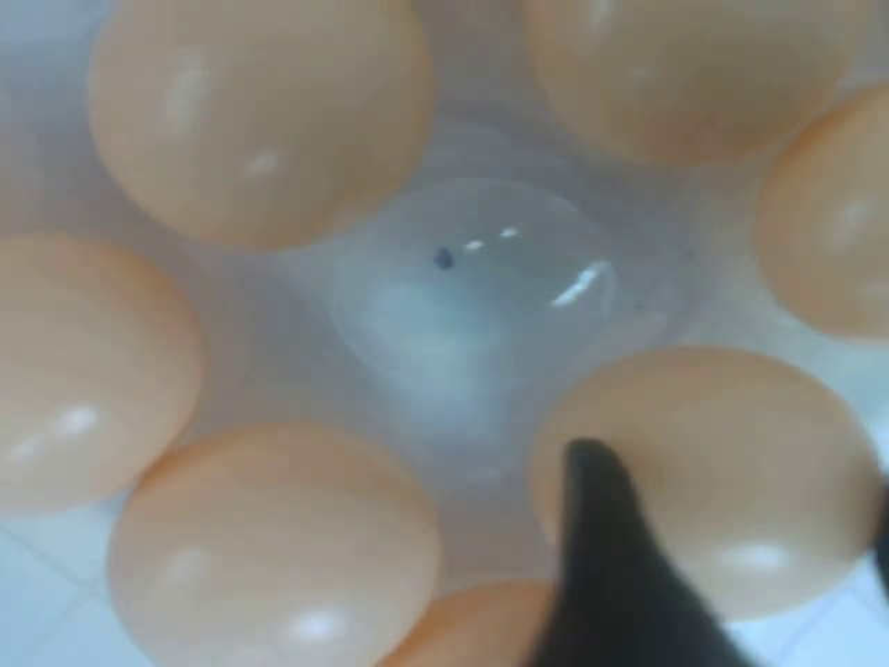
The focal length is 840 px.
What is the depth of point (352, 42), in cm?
11.0
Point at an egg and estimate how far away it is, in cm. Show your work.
Pixel: (257, 124)
Opposite edges: (92, 125), (429, 125)
Size in pixels = 429 - 92 = 337 px
True size: about 4.7 cm
Distance from the camera = focal length * true size / size in pixels = 840 * 4.7 / 337 = 11.7 cm
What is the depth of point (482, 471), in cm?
16.1
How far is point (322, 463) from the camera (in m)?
0.130
